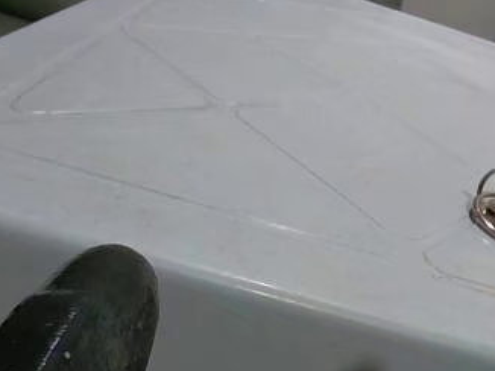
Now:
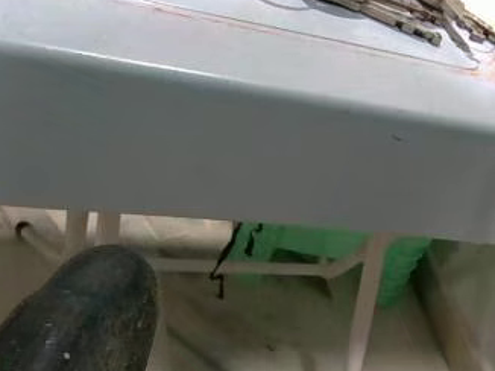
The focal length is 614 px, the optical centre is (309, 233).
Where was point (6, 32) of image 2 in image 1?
[434, 325]
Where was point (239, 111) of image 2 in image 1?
out of view
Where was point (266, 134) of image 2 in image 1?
out of view
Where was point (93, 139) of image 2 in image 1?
out of view
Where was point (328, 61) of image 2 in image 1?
out of view
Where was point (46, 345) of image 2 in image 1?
on the gripper
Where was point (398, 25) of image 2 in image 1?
out of view
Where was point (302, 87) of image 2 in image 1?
out of view
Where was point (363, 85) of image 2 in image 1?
out of view
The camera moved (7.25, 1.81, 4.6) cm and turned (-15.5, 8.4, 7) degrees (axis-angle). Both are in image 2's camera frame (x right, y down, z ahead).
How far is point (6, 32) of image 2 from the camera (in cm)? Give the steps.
Same point in image 1: (434, 325)
Lens distortion: small
With the camera's turn undone = (434, 325) rotated by (15.5, -8.4, -7) degrees = (342, 148)
Disparity in x = 342 - 6 = 336 px
Pixels from centre = 342 - 309 = 33 px
Depth = (focal length * move right - pixels from centre * move ahead) / disparity = (614 * 7.25 - 33 * 4.6) / 336 = (4451.5 - 151.8) / 336 = 4299.7 / 336 = 12.8 cm
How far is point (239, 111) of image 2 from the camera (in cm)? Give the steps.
Same point in image 1: out of view, so can't triangulate
Depth: about 14.3 cm
